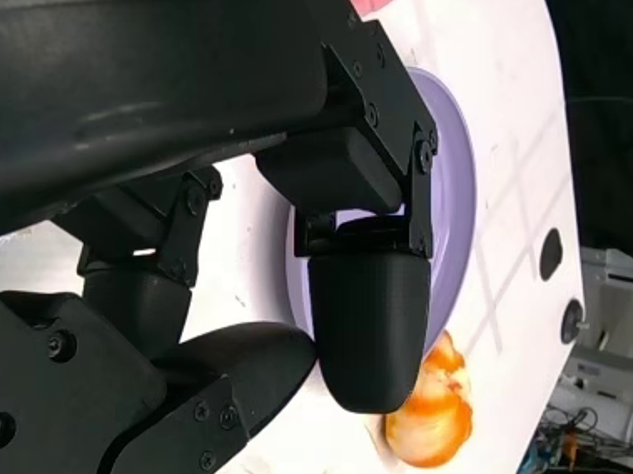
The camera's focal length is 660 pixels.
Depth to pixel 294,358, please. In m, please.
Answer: 0.132 meters
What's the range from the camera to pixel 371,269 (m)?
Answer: 0.138 meters
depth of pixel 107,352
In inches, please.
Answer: 3.5 inches
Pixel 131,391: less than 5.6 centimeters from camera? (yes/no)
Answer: no
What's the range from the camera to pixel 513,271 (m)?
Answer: 0.631 meters
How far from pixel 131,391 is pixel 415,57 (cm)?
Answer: 37.9 centimeters
